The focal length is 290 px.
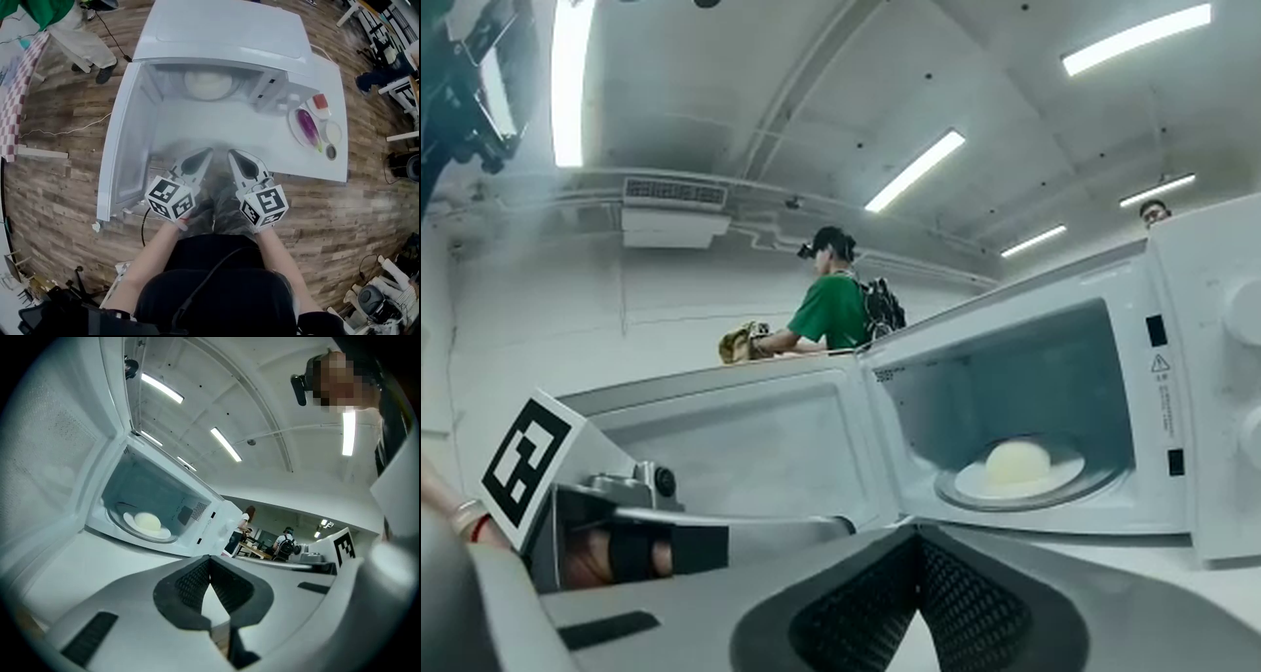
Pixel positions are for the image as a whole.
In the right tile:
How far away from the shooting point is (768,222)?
11.093ft

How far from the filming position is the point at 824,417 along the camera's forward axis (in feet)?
1.126

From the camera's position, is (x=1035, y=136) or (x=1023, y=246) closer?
(x=1035, y=136)

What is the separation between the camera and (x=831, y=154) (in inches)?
125.93

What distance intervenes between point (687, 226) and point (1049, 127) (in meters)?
4.259

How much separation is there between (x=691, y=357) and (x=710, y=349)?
0.206 metres

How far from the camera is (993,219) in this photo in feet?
16.084

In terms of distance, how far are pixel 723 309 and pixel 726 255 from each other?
2.173 feet

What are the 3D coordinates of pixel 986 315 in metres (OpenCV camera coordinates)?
(0.131, -0.021, 0.247)

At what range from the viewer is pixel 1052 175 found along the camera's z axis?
368.0 centimetres

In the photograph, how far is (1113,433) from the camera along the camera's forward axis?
0.988 ft

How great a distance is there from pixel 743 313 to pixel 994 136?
362.5cm

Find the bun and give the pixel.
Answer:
(1018, 462)

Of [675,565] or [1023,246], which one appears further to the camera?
[1023,246]

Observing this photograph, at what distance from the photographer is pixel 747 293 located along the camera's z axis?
3406mm

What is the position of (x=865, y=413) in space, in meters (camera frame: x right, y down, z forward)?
(0.028, 0.098, 0.364)

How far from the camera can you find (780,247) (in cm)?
359.9

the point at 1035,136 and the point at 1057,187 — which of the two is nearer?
the point at 1035,136
